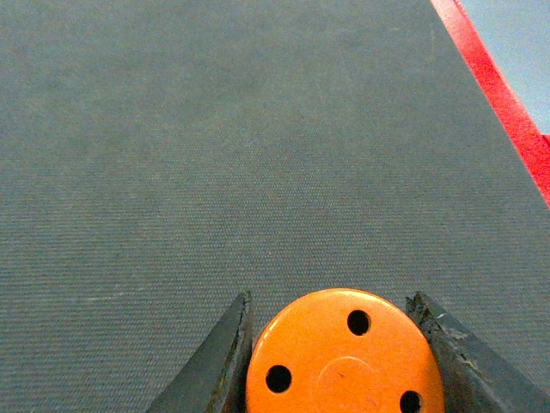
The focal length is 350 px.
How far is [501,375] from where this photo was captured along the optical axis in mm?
65

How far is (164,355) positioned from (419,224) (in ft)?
0.542

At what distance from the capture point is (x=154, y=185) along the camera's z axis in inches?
8.83

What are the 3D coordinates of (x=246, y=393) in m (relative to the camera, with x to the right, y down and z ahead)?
(-0.007, 0.038, 0.073)

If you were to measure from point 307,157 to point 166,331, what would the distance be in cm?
14.5

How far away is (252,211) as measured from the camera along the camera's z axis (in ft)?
0.711

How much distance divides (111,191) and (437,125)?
24.8 cm

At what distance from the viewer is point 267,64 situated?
31.3 cm

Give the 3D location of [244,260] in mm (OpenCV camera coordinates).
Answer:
(-21, 26, 197)

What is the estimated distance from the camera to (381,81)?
0.307 metres

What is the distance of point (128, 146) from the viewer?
0.799 feet

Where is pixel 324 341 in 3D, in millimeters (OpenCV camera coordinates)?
(10, 29, 78)

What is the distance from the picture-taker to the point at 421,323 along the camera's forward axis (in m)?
0.085

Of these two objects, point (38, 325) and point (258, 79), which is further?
point (258, 79)

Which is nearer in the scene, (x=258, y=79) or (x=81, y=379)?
(x=81, y=379)

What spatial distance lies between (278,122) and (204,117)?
0.058 meters

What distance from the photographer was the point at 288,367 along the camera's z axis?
0.247ft

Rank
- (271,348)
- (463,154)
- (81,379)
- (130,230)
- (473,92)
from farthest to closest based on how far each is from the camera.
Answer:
(473,92), (463,154), (130,230), (81,379), (271,348)

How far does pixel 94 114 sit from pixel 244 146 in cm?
12.0

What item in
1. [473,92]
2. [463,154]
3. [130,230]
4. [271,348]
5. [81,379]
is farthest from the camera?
[473,92]

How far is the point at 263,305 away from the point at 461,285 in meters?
0.113

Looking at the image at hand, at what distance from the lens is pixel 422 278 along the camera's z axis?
0.197 m
